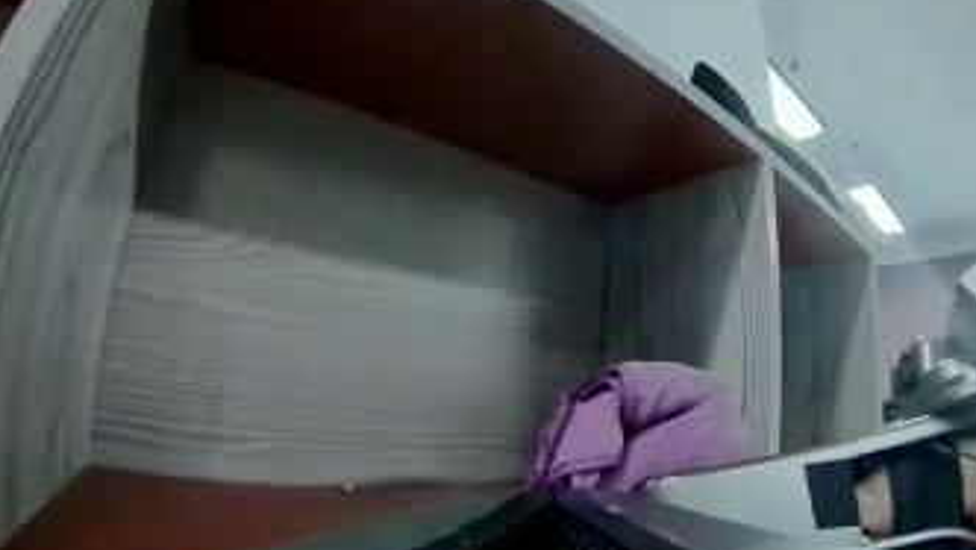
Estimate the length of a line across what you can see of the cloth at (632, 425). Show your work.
True span ~ 7.8 cm
Edge pixels: (537, 450), (730, 400)
Span in the image = sqrt((730 - 537)**2 + (450 - 400)**2) = 199 px
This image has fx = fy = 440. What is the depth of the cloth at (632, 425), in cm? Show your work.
Distance = focal length * true span / span in the image = 440 * 7.8 / 199 = 17.2 cm
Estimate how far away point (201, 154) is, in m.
0.184
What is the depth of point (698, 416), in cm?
15.8
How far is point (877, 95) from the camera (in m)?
2.191
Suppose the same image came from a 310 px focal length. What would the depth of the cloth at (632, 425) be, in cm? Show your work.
Distance = focal length * true span / span in the image = 310 * 7.8 / 199 = 12.2 cm
